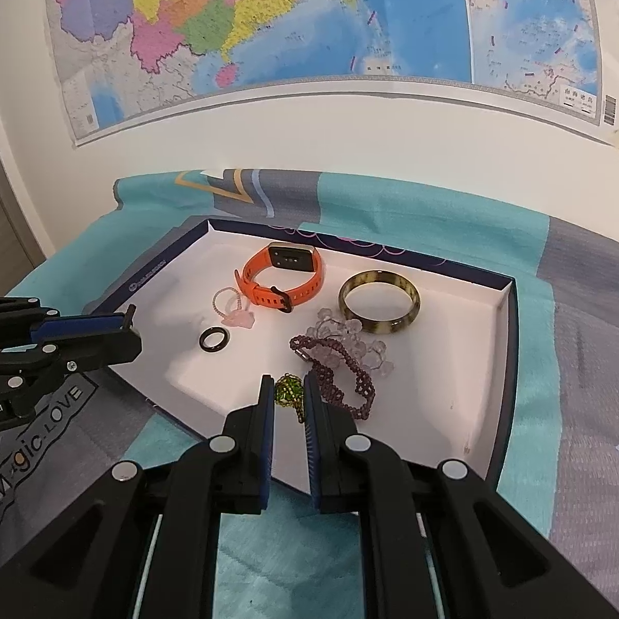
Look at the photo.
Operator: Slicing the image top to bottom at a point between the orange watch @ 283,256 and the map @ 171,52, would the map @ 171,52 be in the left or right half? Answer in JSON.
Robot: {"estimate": "left"}
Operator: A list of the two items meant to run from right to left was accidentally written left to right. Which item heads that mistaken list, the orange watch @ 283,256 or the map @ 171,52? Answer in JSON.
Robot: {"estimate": "the map"}
